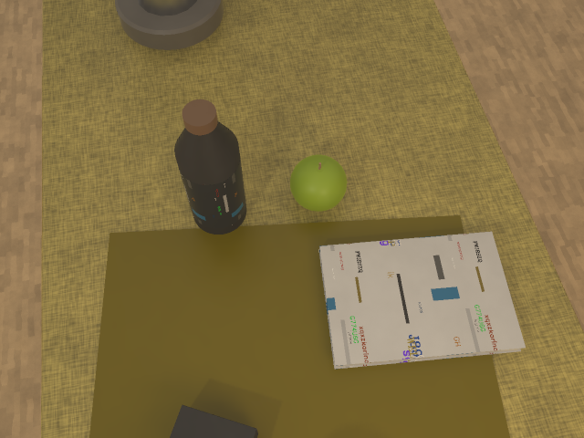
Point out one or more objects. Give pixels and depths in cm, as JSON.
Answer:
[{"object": "book", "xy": [417, 300], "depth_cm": 59.9}]

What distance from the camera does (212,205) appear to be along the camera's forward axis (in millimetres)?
591

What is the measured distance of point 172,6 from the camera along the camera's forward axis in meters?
0.75

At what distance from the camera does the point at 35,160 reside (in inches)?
62.06

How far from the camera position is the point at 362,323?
0.59 m

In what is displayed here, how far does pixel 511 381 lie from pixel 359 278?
18.0cm

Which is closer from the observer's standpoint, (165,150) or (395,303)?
(395,303)

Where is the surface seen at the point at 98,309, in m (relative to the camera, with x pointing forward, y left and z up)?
(0.609, 0.203, -0.095)

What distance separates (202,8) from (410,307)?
18.72 inches

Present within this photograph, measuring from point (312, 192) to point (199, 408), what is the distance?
0.25 m

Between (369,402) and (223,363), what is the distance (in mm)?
149

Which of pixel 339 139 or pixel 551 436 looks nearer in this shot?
pixel 551 436

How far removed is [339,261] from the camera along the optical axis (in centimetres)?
61.9

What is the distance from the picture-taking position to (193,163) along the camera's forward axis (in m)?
0.54

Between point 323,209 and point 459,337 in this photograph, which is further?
point 323,209

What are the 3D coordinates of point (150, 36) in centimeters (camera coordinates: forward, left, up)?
(75.9, 18.6, 23.9)

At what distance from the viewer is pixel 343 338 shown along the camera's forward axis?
579mm

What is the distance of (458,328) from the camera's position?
1.920 ft
